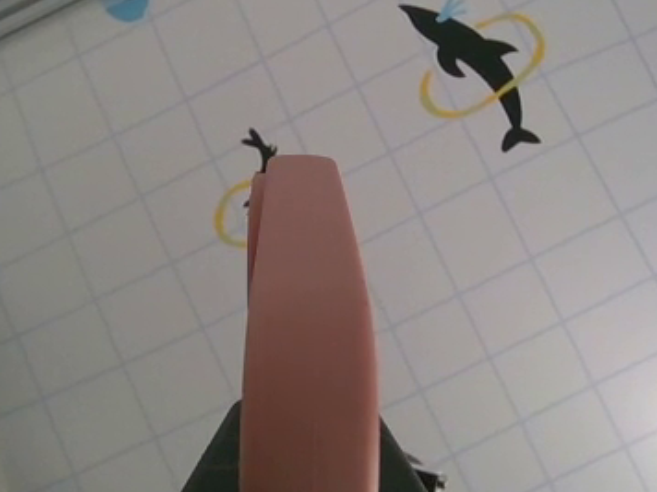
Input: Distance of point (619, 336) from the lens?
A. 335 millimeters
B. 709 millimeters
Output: B.
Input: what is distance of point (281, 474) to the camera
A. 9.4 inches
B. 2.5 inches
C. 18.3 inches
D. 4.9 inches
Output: B.
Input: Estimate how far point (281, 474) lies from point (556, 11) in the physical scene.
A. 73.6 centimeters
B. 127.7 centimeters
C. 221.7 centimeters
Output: A.
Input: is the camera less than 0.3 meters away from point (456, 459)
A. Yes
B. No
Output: B.
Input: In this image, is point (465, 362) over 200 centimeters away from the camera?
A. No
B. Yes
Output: A.
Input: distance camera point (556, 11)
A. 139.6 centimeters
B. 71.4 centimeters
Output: B.
